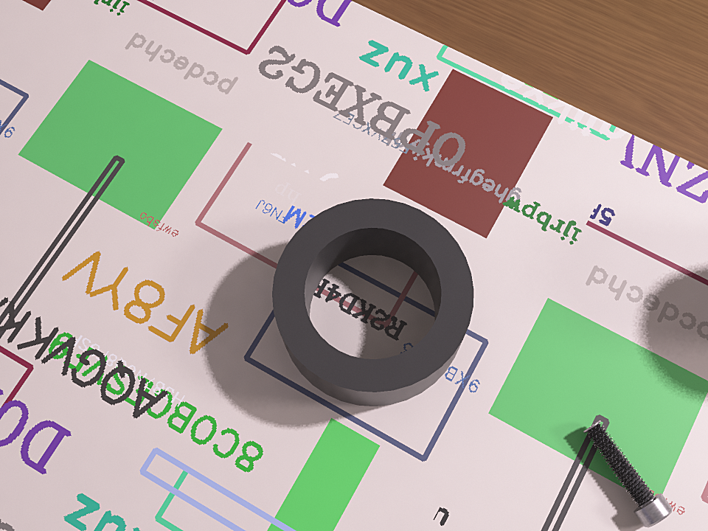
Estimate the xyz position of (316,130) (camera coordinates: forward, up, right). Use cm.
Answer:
(56.8, 8.8, -2.4)

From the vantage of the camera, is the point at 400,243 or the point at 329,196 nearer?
the point at 400,243

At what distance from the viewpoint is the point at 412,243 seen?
0.497 metres

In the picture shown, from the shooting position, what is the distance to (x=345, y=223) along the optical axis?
1.626 feet

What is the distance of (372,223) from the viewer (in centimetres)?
49.6

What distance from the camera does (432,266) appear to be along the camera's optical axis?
0.494m

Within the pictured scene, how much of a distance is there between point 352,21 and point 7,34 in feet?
0.772

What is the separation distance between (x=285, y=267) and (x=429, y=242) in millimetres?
83

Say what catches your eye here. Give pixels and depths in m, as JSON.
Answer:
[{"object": "bolt", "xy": [630, 479], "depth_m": 0.483}]

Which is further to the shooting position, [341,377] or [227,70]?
[227,70]

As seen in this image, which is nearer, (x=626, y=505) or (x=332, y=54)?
(x=626, y=505)

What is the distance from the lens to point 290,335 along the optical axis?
47.6 centimetres

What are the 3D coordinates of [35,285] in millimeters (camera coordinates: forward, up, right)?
(537, -13, -197)

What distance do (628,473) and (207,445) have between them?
0.783 feet

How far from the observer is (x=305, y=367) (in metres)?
0.472

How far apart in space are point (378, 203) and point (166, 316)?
148 millimetres

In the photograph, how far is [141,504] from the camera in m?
0.496

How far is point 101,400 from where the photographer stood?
51.4cm
